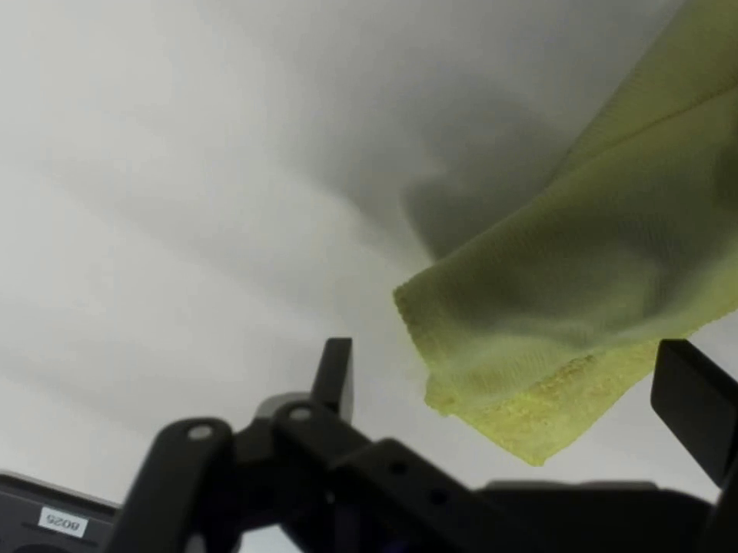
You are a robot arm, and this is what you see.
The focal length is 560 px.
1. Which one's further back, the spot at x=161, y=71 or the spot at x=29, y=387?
the spot at x=29, y=387
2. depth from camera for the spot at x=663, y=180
16 centimetres
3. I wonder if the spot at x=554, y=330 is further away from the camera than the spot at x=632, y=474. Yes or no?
no
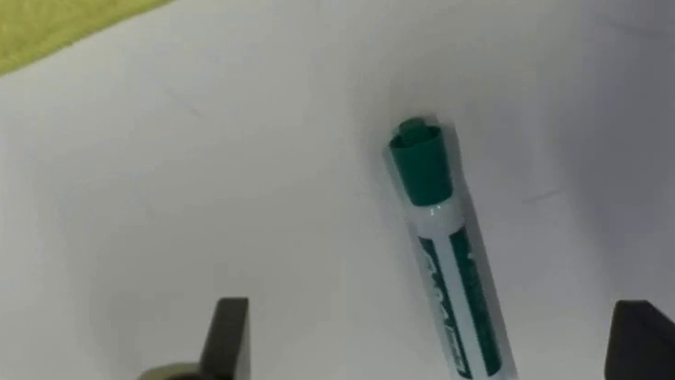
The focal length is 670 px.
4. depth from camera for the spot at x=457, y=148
24 centimetres
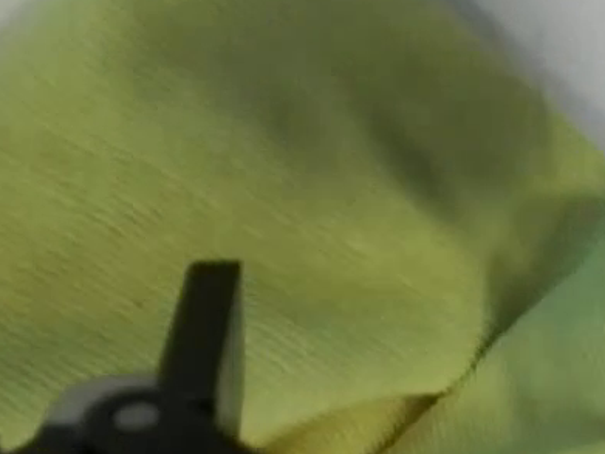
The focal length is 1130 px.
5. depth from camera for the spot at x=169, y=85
19 centimetres
